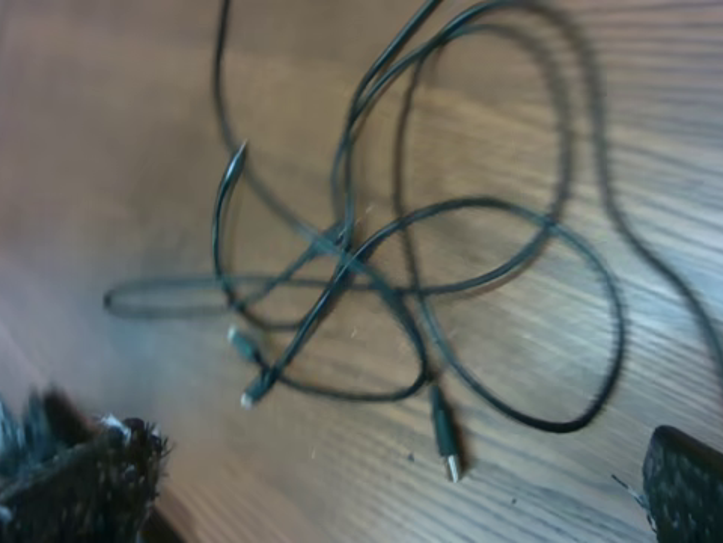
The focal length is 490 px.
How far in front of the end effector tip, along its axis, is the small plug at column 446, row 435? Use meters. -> About 0.13 meters along the axis.
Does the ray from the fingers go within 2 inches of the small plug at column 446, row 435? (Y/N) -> N
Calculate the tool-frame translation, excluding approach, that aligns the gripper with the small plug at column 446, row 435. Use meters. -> Move 0.02 meters to the right and 0.12 meters down.
